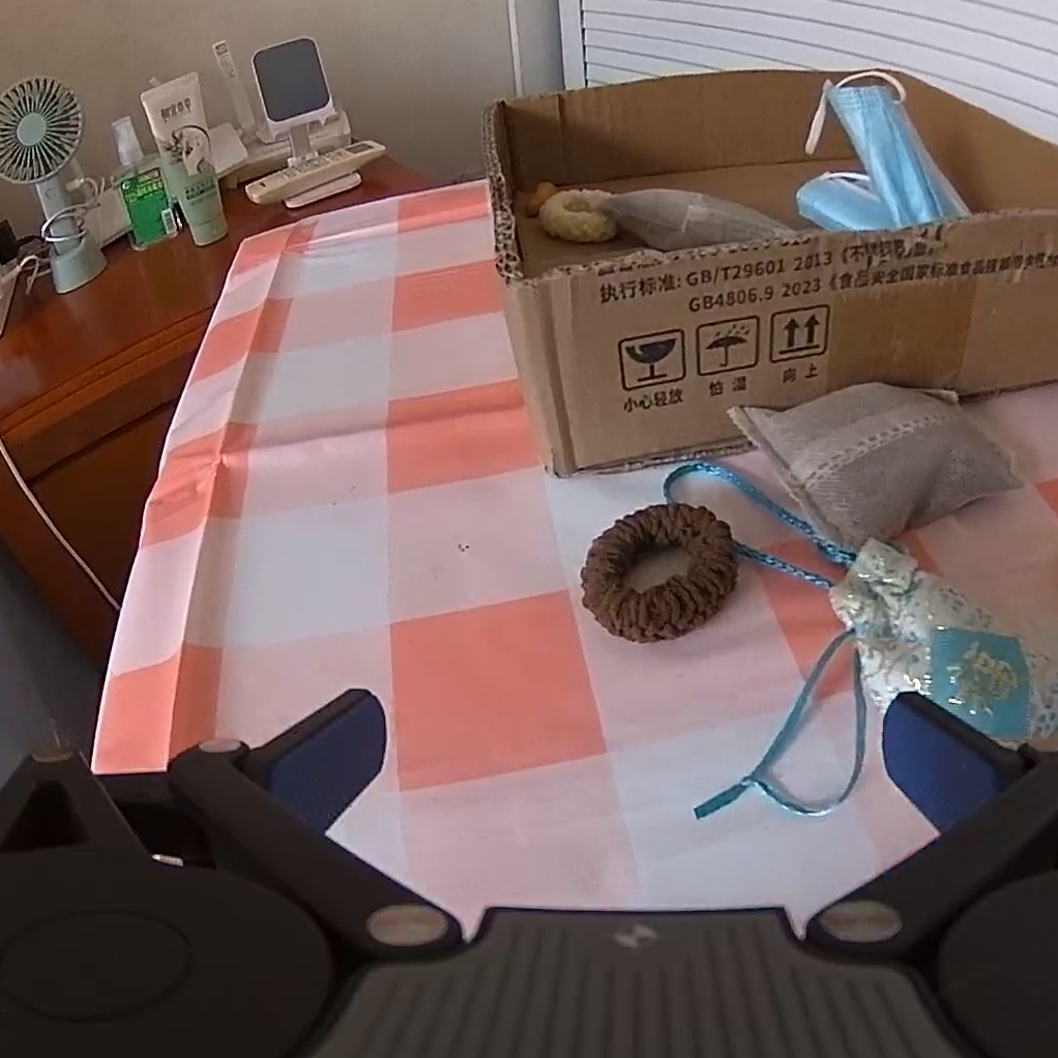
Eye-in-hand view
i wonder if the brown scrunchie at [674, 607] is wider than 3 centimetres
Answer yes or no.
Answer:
yes
